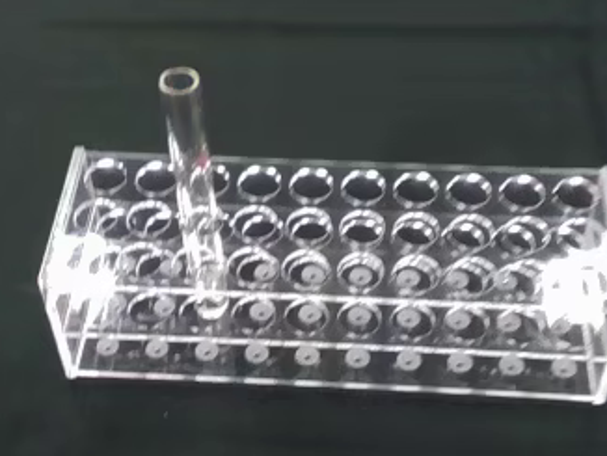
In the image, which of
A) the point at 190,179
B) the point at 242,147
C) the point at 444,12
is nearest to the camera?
the point at 190,179

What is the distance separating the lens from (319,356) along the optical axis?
0.54 meters

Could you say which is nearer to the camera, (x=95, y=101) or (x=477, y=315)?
(x=477, y=315)

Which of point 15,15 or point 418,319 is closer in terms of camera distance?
point 418,319

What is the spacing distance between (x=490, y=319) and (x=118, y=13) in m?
0.34

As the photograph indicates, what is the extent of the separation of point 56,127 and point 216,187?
0.16 m

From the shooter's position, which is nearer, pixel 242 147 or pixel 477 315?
pixel 477 315

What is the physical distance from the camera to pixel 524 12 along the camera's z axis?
2.331ft

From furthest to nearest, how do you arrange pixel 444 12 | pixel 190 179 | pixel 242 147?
1. pixel 444 12
2. pixel 242 147
3. pixel 190 179

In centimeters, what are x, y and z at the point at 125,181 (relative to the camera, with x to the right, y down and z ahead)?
(-8.4, -2.2, 53.2)

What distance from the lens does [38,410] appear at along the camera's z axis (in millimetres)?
524

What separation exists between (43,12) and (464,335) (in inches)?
14.38

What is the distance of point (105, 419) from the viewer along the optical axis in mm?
520

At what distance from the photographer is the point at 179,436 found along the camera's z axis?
0.51 m

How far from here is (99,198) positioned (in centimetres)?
52.9

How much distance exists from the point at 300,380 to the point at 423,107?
7.88 inches

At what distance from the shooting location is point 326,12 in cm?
71.4

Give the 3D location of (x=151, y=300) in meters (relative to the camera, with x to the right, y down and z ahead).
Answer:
(-0.069, 0.033, 0.513)

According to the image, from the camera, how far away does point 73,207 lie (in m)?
0.51

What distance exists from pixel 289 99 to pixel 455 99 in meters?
0.10

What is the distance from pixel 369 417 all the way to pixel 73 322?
0.14 metres

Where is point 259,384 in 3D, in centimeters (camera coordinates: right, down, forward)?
(-2.0, 7.3, 53.1)

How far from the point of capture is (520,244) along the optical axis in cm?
51.3
